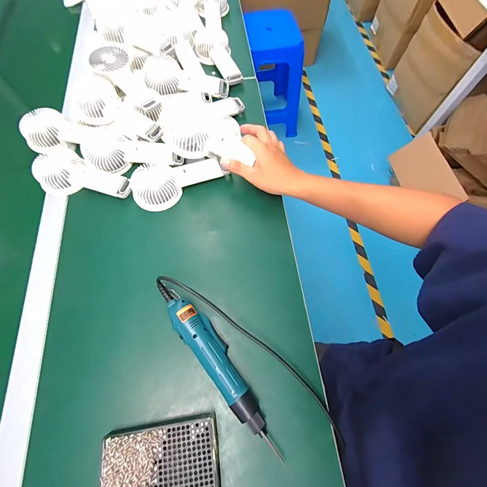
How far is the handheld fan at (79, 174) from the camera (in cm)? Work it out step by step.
Edges: (32, 174), (128, 179)
Real size parallel to the image plane ≈ 17.7 cm
Size in the image = sqrt((128 - 32)^2 + (179 - 174)^2) = 96 px
Focal length ≈ 260 px
Depth = focal length * real size / size in the image = 260 * 17.7 / 96 = 47.9 cm
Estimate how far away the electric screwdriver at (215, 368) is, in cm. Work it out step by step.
Edges: (156, 280), (283, 460)
Real size parallel to the image plane ≈ 31.6 cm
Size in the image = sqrt((283 - 156)^2 + (460 - 280)^2) = 220 px
Depth = focal length * real size / size in the image = 260 * 31.6 / 220 = 37.3 cm
